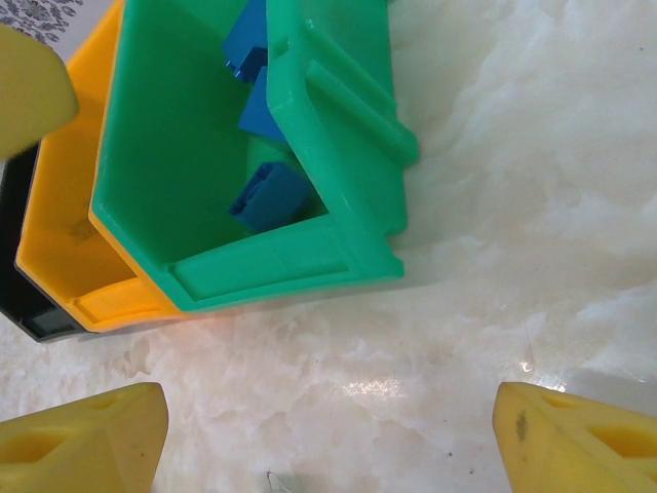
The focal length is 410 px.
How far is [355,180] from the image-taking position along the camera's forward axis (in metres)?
0.120

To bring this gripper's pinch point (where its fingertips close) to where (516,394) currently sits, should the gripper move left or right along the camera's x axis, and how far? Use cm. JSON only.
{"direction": "right", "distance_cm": 3.9}

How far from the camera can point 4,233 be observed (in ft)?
1.117

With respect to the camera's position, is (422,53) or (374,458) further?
(422,53)

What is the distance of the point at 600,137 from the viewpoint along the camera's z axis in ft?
0.410

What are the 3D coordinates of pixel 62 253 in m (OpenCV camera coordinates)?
(-0.175, 0.001, 0.263)

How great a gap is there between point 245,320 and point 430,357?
0.109 meters

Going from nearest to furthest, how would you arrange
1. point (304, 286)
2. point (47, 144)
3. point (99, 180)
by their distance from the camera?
point (304, 286), point (99, 180), point (47, 144)

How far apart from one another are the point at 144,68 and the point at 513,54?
168 mm

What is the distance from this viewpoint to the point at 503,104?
0.486ft

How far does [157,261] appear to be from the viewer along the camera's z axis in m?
0.183

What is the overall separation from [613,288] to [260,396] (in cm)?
15.7

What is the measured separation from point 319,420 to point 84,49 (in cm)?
26.4

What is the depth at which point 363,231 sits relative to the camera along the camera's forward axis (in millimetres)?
124

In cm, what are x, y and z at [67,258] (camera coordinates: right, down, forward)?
(-17.3, 0.5, 26.5)

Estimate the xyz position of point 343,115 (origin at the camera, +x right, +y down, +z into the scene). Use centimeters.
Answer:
(0.5, -4.1, 12.3)

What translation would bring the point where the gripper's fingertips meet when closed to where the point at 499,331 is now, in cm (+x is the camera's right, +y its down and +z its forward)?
(5.6, -0.9, 4.0)

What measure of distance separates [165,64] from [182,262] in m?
0.108

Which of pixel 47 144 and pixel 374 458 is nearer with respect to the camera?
pixel 374 458

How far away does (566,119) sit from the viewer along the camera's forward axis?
0.133m

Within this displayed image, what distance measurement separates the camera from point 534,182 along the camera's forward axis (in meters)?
0.135

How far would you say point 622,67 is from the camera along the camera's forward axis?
0.410 feet

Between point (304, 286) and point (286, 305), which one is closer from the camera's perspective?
point (304, 286)

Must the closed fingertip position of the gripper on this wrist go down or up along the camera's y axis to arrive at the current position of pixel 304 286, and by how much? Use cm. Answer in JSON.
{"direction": "up", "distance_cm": 2.2}

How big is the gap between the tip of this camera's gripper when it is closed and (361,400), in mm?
74

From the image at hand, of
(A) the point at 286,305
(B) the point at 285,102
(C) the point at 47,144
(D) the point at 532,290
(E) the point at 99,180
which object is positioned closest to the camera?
(B) the point at 285,102
